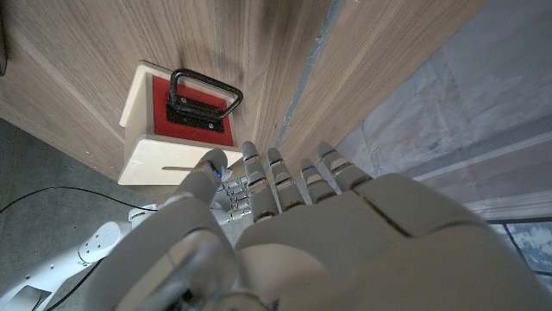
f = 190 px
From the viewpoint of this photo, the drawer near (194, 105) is 0.281 m away.
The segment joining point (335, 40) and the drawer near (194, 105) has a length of 0.237 m.
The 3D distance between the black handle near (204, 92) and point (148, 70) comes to 0.080 m.
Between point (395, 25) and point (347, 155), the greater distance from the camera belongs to point (347, 155).
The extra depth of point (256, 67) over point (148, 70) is 0.053 m.
